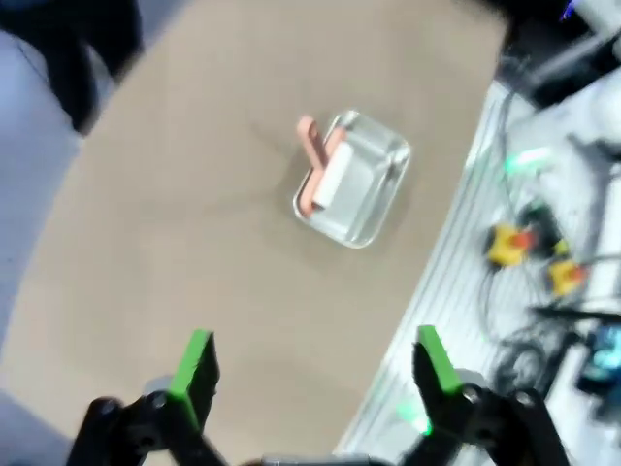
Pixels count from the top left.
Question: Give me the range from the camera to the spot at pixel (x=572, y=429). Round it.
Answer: 71 cm.

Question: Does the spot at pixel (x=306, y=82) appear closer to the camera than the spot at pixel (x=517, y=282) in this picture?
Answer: Yes.

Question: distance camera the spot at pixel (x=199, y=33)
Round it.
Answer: 52 cm.

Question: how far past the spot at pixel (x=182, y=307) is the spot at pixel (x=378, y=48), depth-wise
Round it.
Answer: 9 cm.

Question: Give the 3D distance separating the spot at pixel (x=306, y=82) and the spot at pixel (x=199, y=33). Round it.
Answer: 21 cm.

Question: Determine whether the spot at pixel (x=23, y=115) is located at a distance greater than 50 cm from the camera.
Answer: Yes.

